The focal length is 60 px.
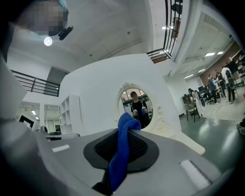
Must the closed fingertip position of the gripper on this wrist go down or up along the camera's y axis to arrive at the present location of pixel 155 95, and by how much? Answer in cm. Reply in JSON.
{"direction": "up", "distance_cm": 9.2}

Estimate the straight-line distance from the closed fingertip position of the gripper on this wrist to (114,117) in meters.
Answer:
0.730

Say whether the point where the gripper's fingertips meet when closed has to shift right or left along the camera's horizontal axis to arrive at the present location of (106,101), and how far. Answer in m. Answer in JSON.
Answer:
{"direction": "left", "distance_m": 0.246}

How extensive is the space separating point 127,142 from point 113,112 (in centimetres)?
77.6

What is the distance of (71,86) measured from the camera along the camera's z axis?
5.093ft

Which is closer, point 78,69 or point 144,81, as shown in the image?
point 144,81

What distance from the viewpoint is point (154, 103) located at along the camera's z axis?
24.91 inches

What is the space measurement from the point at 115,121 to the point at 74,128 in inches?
36.41

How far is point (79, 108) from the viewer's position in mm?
1168

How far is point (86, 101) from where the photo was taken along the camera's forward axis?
1.138m

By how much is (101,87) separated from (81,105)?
27.36 inches

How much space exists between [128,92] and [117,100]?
0.200m

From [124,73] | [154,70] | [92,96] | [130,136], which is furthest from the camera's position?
[92,96]

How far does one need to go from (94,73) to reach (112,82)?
61.3cm

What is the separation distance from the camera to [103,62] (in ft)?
3.719

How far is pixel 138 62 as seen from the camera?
83.2 centimetres

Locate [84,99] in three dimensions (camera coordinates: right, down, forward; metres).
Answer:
(-0.850, 0.015, 1.170)

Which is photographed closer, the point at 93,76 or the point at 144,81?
the point at 144,81

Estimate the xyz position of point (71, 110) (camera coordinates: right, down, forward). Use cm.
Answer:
(-107.7, 25.2, 99.6)

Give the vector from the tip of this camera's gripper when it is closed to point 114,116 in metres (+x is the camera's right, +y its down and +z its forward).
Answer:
(-0.103, 0.205, 0.721)

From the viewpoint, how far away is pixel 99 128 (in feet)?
2.993

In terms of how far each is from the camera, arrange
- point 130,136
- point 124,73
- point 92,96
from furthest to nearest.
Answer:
point 92,96 > point 124,73 > point 130,136

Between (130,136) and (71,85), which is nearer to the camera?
(130,136)

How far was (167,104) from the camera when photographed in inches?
23.50

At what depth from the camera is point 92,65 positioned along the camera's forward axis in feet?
4.187

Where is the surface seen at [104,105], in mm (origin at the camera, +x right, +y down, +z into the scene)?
(-294, 112, 928)

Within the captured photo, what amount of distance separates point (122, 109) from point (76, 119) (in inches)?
41.18
